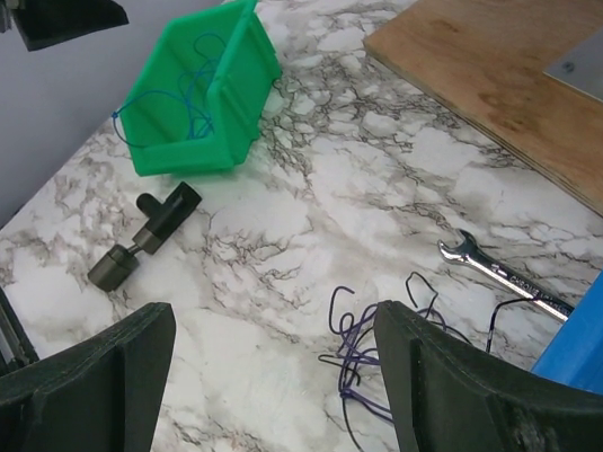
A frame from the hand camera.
Centering the tool tip on the wrench calls for a sideways translation of 12.6 cm to the right.
Compared with the jaws, the green bin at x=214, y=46 is off to the left.
The fingertips would draw even with the green bin after a forward move of 42.1 cm.
The wrench lies ahead of the gripper tips, along the gripper axis, by 11.1 cm.
